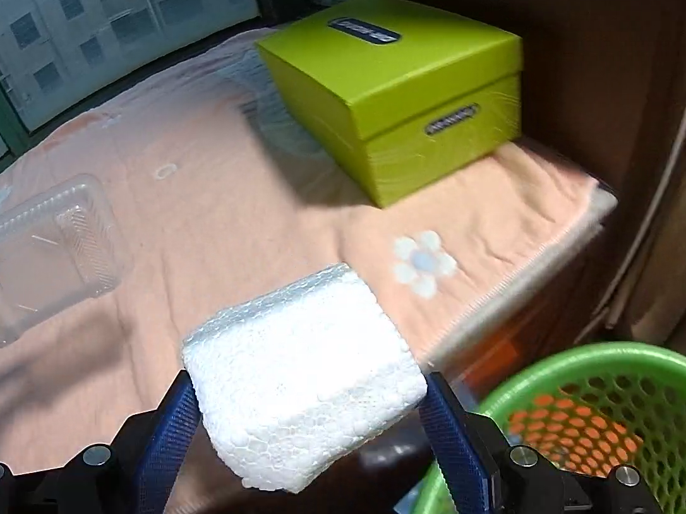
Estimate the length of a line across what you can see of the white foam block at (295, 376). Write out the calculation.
Physical span ≈ 6.2 cm
Edges: (208, 436), (387, 315)
Span in the image = √((387 - 208)² + (436 - 315)²) = 216 px
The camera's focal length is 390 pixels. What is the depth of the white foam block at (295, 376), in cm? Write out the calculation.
Distance = focal length · physical span / span in the image = 390 · 6.2 / 216 = 11.2 cm
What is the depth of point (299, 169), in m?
0.312
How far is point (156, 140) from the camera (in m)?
0.426
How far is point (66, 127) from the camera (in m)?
0.569
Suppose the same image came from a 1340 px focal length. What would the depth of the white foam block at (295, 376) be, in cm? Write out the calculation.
Distance = focal length · physical span / span in the image = 1340 · 6.2 / 216 = 38.5 cm
